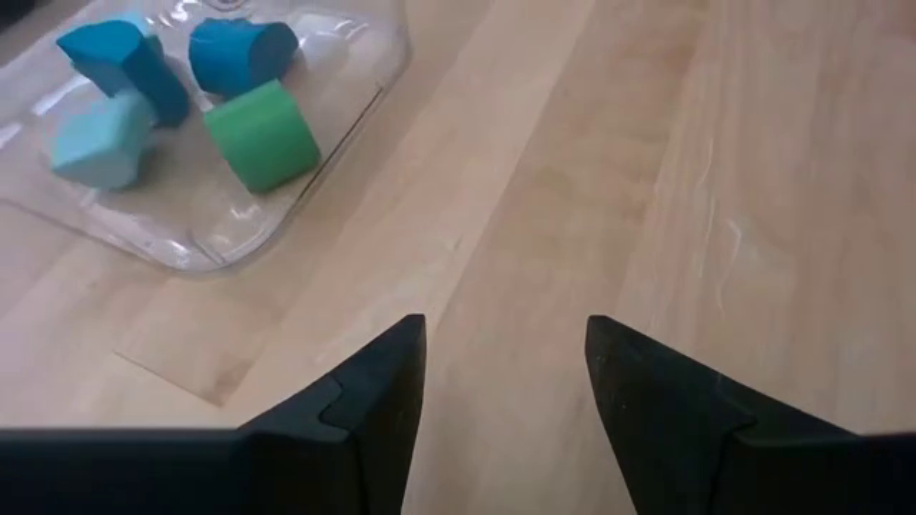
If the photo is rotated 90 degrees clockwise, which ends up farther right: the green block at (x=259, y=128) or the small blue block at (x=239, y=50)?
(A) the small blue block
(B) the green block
(A)
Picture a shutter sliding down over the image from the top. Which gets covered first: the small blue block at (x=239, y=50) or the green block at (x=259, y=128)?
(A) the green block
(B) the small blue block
(B)
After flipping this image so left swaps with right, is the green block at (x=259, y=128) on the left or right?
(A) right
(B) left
(A)
